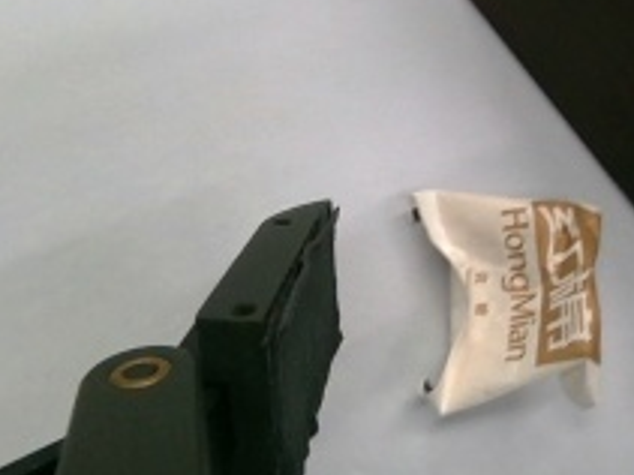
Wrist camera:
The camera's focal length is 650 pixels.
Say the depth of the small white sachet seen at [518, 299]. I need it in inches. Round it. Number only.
6
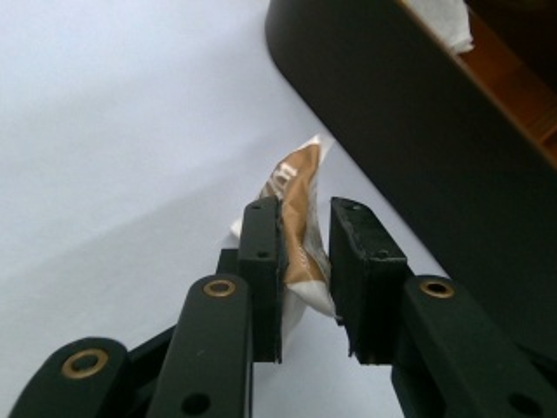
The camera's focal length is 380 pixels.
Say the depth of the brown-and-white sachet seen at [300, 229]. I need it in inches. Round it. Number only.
4
